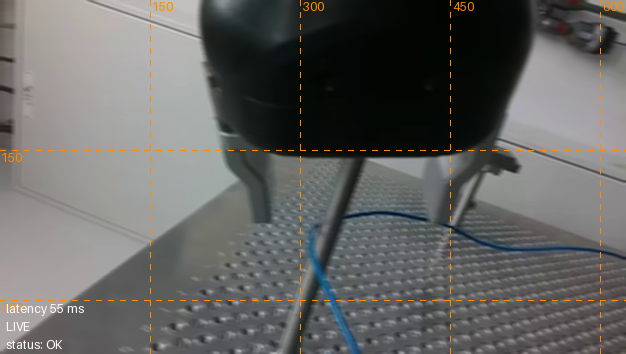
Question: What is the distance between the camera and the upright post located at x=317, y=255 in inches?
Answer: 9.5 inches

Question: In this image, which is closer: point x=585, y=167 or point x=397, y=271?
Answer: point x=397, y=271

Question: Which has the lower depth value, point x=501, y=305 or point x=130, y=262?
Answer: point x=130, y=262

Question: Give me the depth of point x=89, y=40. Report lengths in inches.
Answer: 50.8 inches

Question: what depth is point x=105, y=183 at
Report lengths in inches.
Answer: 56.4 inches

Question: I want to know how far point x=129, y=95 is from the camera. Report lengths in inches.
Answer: 51.7 inches

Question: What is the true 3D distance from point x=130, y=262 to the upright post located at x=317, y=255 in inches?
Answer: 6.1 inches

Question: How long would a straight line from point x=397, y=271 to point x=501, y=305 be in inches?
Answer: 3.9 inches

